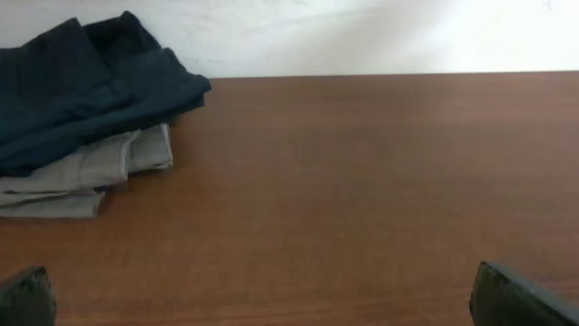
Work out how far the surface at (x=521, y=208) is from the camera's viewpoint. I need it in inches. It's about 15.3 in away.
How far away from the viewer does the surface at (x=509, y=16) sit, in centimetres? 59.9 cm from the camera.
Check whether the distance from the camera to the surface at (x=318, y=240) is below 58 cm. yep
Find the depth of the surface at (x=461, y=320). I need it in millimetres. That's 293 mm.
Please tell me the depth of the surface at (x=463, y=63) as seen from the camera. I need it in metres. The surface at (x=463, y=63) sits about 0.631 m away.
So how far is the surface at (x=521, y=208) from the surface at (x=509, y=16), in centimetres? Looks like 33.7 cm.
